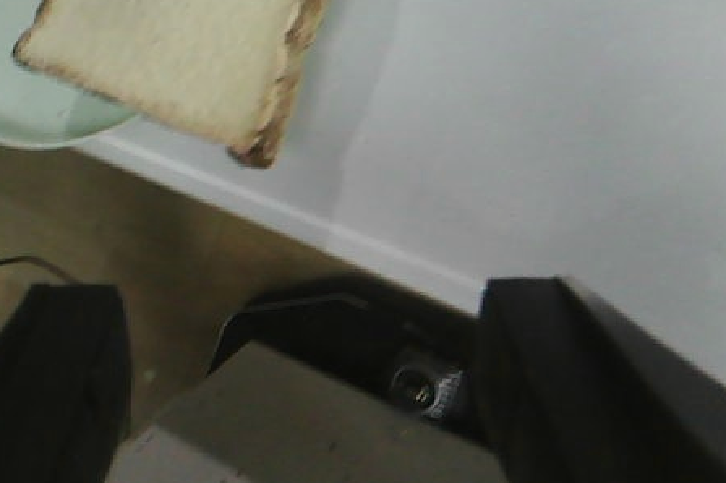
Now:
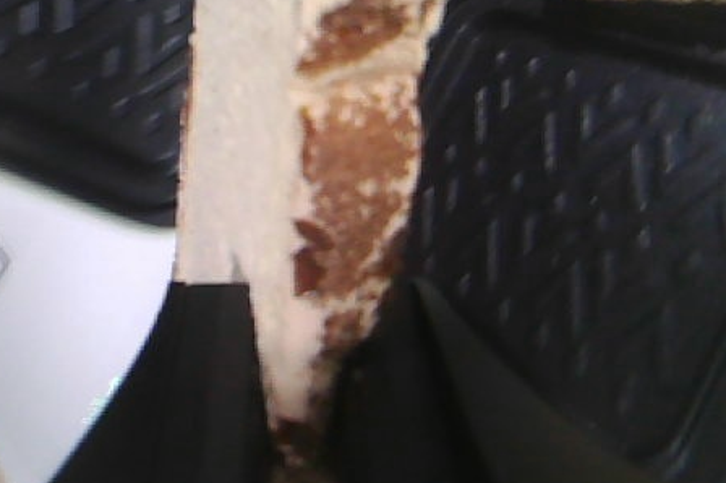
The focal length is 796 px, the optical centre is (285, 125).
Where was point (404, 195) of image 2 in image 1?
moved
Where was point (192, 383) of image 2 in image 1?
on the gripper
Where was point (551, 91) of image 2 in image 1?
out of view
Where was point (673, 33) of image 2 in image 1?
out of view
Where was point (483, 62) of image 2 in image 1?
out of view
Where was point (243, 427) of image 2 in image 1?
on the gripper
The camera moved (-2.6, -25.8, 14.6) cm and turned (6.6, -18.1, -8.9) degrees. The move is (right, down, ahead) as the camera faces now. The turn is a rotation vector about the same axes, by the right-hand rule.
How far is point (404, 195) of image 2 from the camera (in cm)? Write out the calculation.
In image 1: it moved, so can't triangulate
Estimated depth ≈ 8.5 cm
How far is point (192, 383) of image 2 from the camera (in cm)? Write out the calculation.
In image 1: it moves with the camera, so can't triangulate
Estimated depth ≈ 8.4 cm
